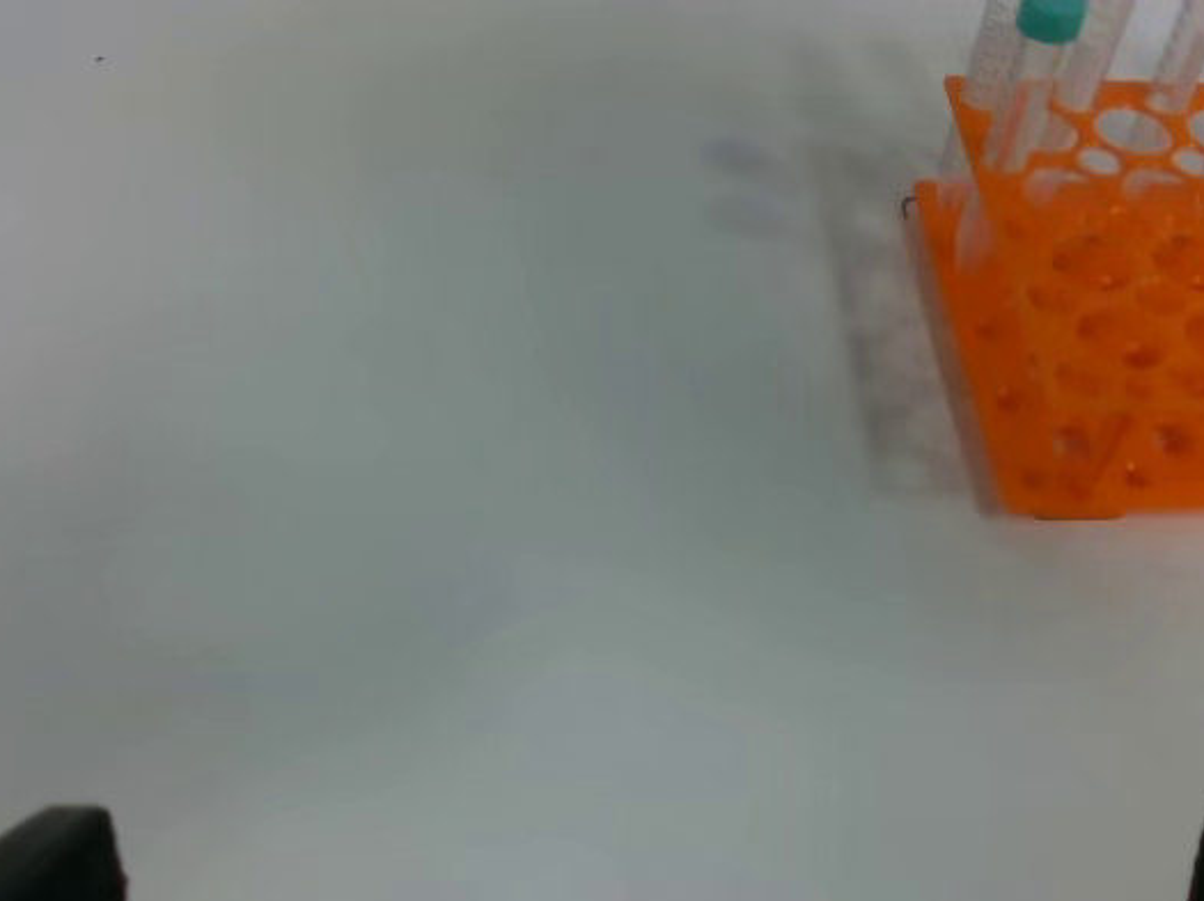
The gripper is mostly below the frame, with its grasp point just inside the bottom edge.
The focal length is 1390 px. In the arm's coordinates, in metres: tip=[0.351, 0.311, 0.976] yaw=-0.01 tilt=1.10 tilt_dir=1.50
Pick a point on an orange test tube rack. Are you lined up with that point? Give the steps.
Orange test tube rack: at (1145, 345)
Going straight down, the gripper lands: below the picture
Error right in the picture ≈ 0.175 m
Error up in the picture ≈ 0.266 m
Picture right, in the arm's axes = (cos(yaw), sin(yaw)) = (cos(-0.01), sin(-0.01)) = (1.000, -0.010)
Picture up, in the arm's axes = (-sin(yaw), cos(yaw)) = (0.010, 1.000)
Move = error right × picture right + error up × picture up = 0.175 × (1.000, -0.010) + 0.266 × (0.010, 1.000) = (0.178, 0.264) m
New position = tip + move = (0.351, 0.311) + (0.178, 0.264) = (0.529, 0.575) m
Distance to move = √(0.178² + 0.264²) = 0.318 m
Lined up (within 0.02 m)? 0.318 ≥ 0.02, so no
